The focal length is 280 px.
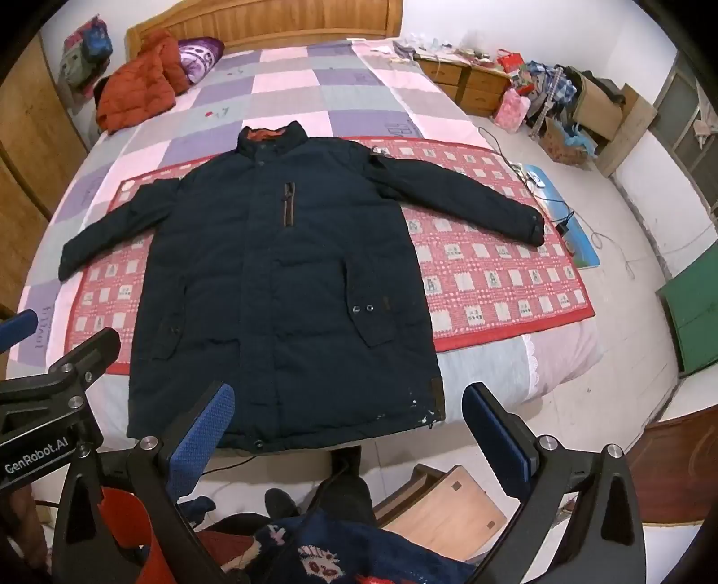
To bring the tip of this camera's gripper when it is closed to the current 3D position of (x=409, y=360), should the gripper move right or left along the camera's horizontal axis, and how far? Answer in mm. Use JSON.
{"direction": "right", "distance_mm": 99}

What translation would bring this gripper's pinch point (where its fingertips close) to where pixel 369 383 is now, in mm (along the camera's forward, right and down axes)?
(323, 29, 101)

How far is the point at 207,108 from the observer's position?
919 millimetres

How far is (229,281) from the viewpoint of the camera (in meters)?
0.523

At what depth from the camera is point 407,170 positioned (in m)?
0.673

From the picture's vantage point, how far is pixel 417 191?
25.39 inches

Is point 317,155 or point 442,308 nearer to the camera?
point 442,308

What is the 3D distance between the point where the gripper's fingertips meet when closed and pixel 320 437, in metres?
0.343

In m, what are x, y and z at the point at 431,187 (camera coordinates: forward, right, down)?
(0.660, 0.209, -0.303)

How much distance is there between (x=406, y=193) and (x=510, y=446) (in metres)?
0.667

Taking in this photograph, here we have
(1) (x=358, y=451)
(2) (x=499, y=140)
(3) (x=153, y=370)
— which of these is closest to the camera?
(3) (x=153, y=370)

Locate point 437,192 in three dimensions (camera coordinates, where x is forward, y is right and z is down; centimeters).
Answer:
(65.8, 22.4, -29.0)

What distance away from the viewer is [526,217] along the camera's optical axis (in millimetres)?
652

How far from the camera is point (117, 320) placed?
47.5 centimetres

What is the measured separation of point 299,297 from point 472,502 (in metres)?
0.662

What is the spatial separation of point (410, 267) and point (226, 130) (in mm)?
882

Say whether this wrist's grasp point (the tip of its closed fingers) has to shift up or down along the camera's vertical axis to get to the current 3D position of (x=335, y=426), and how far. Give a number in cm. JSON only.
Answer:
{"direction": "down", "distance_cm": 16.6}

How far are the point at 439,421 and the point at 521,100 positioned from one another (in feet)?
8.641

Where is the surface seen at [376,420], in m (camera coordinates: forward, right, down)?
(0.426, 0.039, 0.196)

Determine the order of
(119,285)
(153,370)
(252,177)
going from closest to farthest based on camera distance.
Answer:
1. (153,370)
2. (119,285)
3. (252,177)

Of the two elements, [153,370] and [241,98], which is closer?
[153,370]

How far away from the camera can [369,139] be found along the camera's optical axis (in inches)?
31.50

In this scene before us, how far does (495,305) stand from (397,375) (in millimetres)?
288

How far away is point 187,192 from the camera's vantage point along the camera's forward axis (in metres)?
0.636

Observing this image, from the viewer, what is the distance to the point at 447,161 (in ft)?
2.589

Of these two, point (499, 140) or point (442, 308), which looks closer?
point (442, 308)

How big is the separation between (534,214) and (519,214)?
2.71 inches
